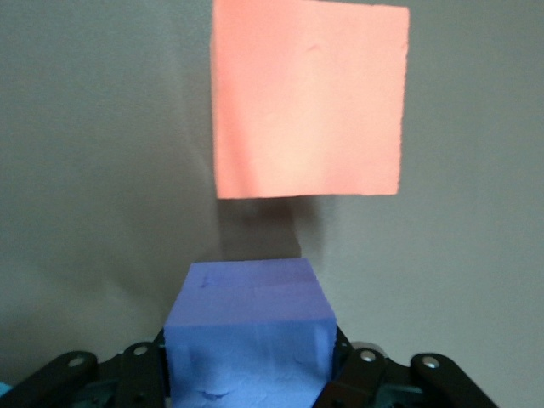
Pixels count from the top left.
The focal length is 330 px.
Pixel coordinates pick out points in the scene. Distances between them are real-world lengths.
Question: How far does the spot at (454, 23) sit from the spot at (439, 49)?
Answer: 1.5 centimetres

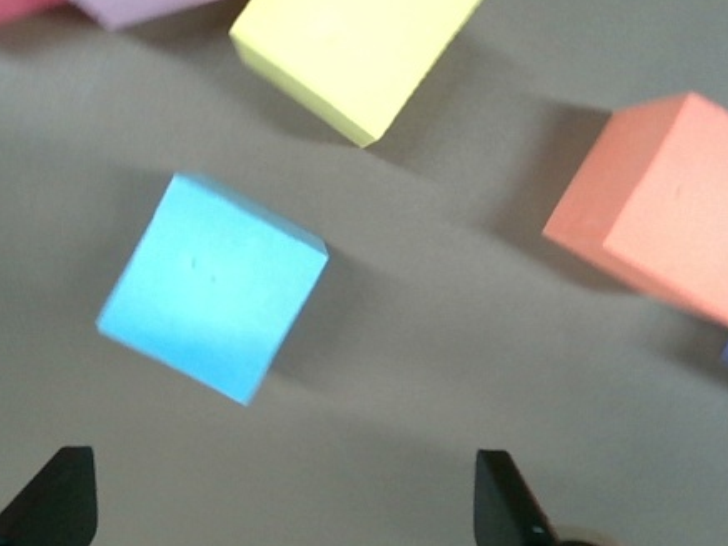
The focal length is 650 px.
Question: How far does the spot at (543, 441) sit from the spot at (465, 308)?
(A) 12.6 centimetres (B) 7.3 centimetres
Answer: B

